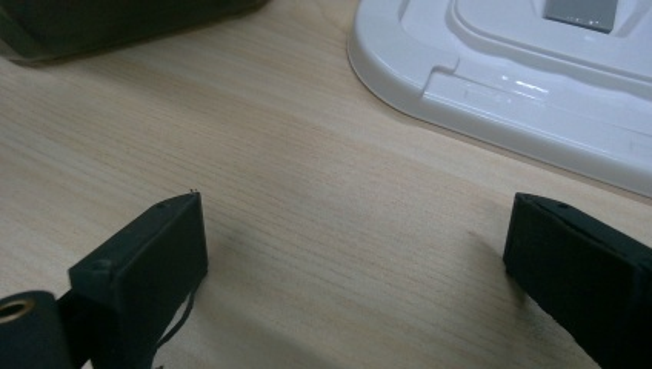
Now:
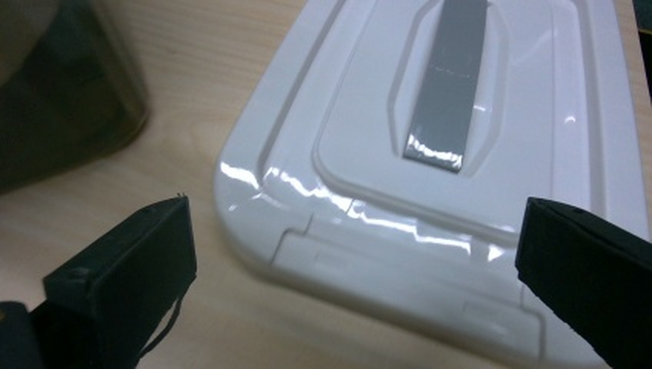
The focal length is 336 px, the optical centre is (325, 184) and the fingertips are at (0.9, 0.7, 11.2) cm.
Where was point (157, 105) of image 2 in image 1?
out of view
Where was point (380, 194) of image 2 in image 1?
[526, 47]
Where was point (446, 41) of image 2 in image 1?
out of view
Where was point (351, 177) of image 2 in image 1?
[494, 31]
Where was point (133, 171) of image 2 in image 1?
[264, 30]
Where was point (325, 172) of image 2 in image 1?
[465, 27]
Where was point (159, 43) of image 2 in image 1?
out of view
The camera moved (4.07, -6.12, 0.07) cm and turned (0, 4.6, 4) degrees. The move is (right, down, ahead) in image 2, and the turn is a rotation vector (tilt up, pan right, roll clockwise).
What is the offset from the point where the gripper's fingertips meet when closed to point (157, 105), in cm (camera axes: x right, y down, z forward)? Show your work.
Same point in image 1: out of view, so can't triangulate
Estimated depth ≈ 16.3 cm
Right of the camera = (x − centre x) × depth ÷ focal length = (157 − 325) × 16.3 ÷ 336 = -8.2 cm
Down from the camera = (y − centre y) × depth ÷ focal length = (105 − 184) × 16.3 ÷ 336 = -3.8 cm
Offset = (right, down, depth) − fingertips = (-8.2, -3.8, 16.3) − (0.9, 0.7, 11.2) = (-9.1, -4.5, 5.1) cm
If I closed now, would that point be between the fingertips? no
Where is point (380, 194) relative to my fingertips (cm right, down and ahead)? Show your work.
Same point in image 1: (526, 47)
Lens distortion: small
With the camera's turn undone = (526, 47) rotated by (0, -4.6, -4) degrees = (482, 41)
Parallax in y = 41 − 194 = -153 px
Pixels from centre = 41 − 184 = -143 px
Depth = (focal length × move down − pixels from centre × move ahead) ÷ parallax = (336 × (-6.12) − (-143) × 0.07) ÷ (-153) = (-2056.32 − (-10.01)) ÷ (-153) = -2046.31 ÷ (-153) = 13.4 cm
Right of the camera = (x − centre x) × depth ÷ focal length = (380 − 325) × 13.4 ÷ 336 = 2.2 cm
Down from the camera = (y − centre y) × depth ÷ focal length = (194 − 184) × 13.4 ÷ 336 = 0.4 cm
Offset = (right, down, depth) − fingertips = (2.2, 0.4, 13.4) − (0.9, 0.7, 11.2) = (1.3, -0.3, 2.2) cm
If I closed now, would that point be between the fingertips? no
